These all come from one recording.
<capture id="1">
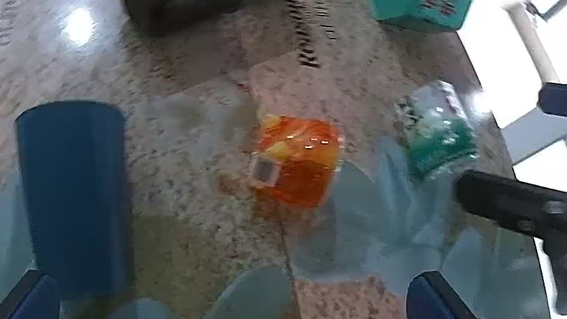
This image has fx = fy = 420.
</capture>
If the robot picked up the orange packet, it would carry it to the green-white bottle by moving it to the right in the frame.
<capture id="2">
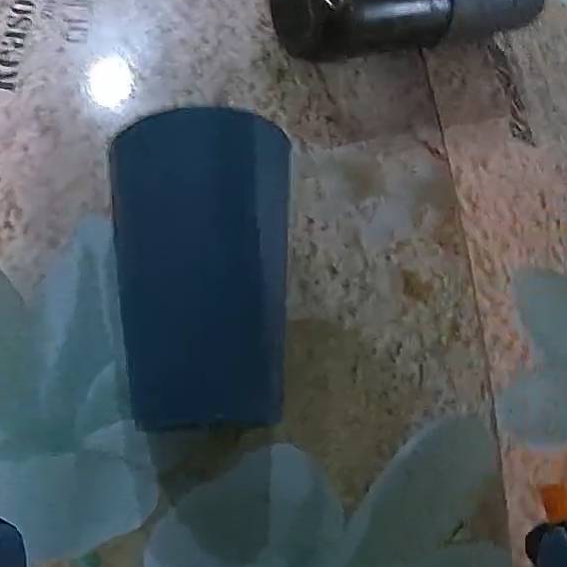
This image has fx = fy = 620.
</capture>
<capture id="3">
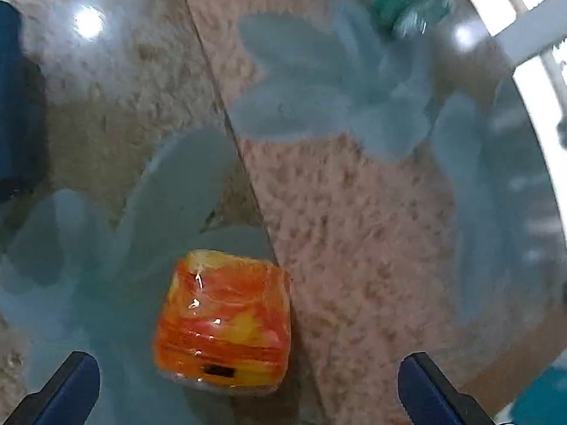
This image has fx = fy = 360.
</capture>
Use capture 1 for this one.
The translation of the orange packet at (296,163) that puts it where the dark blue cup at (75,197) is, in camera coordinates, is 5.1 in left, 0.7 in down and 2.1 in back.
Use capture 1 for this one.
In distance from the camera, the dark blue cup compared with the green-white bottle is closer.
